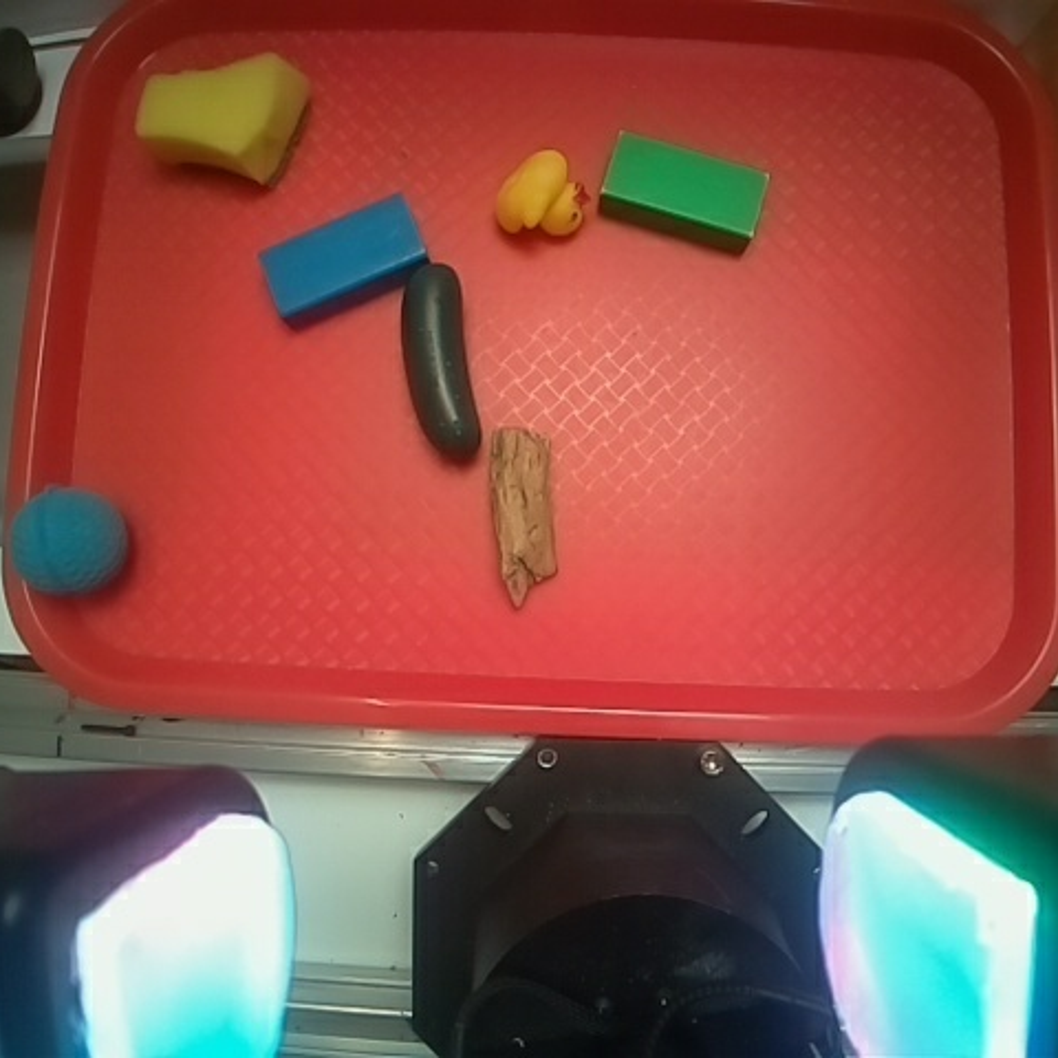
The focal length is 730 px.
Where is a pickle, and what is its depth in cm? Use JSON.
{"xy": [439, 360], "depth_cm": 27.9}
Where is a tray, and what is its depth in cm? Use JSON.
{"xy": [812, 682], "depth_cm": 28.8}
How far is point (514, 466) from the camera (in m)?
0.287
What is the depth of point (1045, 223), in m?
0.286
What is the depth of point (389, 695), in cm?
27.9
